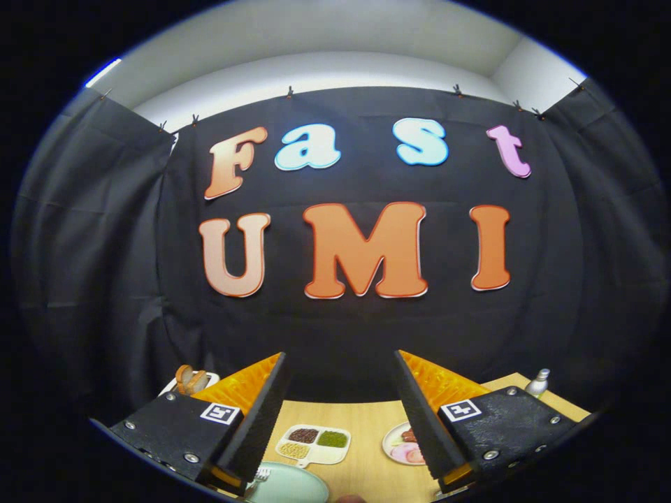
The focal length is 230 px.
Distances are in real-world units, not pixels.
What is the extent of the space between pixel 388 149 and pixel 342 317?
64.4cm

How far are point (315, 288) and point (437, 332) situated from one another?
1.396ft

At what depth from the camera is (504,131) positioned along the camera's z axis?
0.602m

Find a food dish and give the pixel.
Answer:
(404, 444)

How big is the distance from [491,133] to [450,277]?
2.211 feet

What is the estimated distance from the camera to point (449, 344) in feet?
2.063

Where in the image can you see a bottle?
(539, 382)

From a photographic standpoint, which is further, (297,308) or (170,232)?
(170,232)

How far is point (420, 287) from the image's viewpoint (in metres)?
0.644

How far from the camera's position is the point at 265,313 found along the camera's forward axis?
73.6 centimetres

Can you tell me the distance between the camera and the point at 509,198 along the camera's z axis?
1.961ft

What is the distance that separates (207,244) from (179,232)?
0.201 metres

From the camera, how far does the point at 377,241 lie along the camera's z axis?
667 millimetres

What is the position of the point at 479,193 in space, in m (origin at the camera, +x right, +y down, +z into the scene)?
(0.468, -0.224, 0.618)

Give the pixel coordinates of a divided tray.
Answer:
[313, 443]

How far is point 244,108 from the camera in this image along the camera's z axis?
0.825 meters

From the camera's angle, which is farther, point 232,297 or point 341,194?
point 232,297

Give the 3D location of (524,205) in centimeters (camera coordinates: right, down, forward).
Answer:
(66.3, -19.8, 58.6)

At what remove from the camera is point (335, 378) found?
0.680m

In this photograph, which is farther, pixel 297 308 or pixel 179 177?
pixel 179 177
